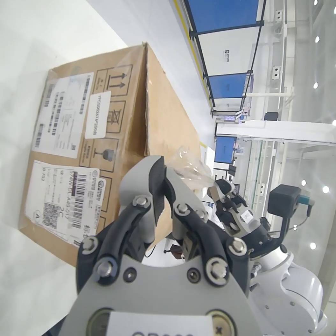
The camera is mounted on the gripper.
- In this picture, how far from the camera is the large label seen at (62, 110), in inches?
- 7 inches
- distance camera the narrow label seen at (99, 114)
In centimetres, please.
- 15 centimetres
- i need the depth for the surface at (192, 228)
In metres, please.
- 0.08 metres
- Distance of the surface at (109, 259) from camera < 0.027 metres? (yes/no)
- No
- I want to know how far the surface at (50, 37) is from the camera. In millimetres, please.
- 194 millimetres
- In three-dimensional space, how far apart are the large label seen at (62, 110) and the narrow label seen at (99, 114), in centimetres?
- 7 centimetres
